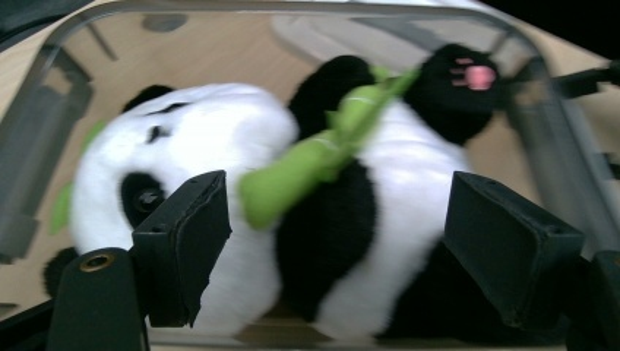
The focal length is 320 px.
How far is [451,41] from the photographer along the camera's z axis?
0.568 ft

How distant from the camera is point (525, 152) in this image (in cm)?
15.2

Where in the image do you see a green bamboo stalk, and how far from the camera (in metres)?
(315, 157), 0.125 metres

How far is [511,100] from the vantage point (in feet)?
0.533

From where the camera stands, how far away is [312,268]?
0.134 m

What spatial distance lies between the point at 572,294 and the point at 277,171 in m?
0.089

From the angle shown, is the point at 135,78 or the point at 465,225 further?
the point at 135,78

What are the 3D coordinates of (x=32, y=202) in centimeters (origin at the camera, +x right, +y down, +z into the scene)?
(-11.8, 1.1, 13.4)

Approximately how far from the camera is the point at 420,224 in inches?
5.29

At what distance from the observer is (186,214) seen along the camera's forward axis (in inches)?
2.86

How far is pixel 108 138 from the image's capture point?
0.450 ft

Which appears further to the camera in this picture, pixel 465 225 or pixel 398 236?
pixel 398 236

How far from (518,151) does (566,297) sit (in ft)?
0.359

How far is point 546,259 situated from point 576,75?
11.80 inches

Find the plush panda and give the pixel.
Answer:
[307,220]

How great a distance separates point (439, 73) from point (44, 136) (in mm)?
191

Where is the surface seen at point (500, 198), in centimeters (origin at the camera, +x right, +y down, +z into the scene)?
(4.8, 0.6, 8.0)

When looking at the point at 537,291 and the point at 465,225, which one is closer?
the point at 537,291

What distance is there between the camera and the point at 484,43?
16.6cm
